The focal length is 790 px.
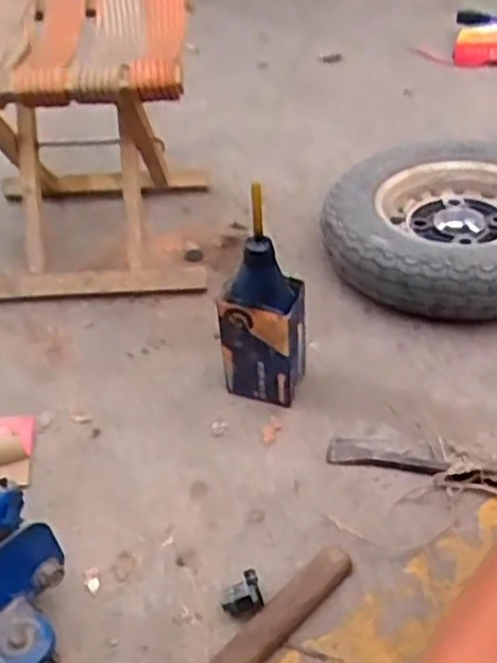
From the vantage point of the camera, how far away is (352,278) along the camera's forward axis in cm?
91.5

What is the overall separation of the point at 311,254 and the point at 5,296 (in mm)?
387

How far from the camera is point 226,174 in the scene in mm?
1141

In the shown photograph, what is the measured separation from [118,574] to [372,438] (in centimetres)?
28.7

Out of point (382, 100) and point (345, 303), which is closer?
point (345, 303)

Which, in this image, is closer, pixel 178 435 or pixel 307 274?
pixel 178 435

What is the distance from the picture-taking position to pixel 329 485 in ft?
2.495

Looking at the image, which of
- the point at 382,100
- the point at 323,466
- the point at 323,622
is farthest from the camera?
the point at 382,100

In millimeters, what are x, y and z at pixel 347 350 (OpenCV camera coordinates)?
(111, 22, 880)

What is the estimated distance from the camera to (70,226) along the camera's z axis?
42.97 inches

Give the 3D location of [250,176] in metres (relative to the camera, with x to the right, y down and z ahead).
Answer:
(0.003, -0.219, 1.166)

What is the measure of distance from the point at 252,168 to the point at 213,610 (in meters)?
0.692

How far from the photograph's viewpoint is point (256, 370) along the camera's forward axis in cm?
80.5

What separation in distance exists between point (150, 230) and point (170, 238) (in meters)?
0.028

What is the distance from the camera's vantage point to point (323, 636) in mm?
636

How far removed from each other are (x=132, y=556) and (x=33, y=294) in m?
0.410

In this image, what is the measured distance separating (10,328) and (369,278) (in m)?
0.436

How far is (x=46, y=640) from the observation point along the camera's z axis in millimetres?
601

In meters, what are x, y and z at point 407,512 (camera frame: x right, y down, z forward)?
(0.150, 0.171, 0.731)

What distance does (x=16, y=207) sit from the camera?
1.205 meters

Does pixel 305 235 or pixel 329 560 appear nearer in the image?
pixel 329 560

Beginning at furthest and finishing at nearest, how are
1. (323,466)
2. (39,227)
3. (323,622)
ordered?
(39,227) → (323,466) → (323,622)

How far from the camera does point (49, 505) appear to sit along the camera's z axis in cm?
76.5
